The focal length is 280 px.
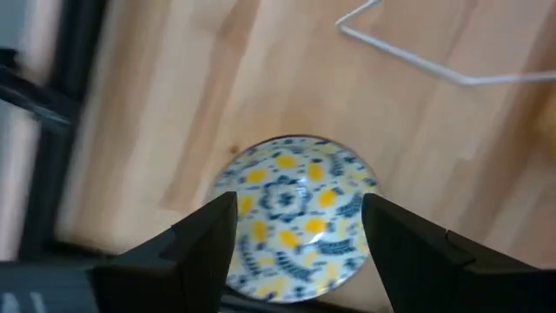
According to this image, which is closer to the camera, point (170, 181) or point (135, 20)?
point (135, 20)

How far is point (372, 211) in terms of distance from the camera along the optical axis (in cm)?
9.8

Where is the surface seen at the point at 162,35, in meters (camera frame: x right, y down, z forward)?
(-0.086, -0.090, 0.203)

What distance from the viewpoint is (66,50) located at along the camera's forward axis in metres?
0.186

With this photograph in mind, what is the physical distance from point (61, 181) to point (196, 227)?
19.8 centimetres

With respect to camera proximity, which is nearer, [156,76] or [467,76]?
[156,76]

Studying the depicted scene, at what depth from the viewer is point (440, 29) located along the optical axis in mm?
225

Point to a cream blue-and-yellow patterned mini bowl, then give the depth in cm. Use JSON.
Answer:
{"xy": [295, 216], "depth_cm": 23.1}

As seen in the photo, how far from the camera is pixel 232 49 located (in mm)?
212

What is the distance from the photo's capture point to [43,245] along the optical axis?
0.712 feet

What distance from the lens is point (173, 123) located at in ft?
0.721

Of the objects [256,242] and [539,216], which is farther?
[539,216]

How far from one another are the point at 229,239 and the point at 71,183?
0.639ft

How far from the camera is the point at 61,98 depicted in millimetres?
183

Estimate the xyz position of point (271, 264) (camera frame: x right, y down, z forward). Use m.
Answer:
(-0.007, 0.082, 0.217)

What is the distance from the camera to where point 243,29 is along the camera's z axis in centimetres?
20.9

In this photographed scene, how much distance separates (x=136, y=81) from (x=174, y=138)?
50mm

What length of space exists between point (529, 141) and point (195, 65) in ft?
1.001
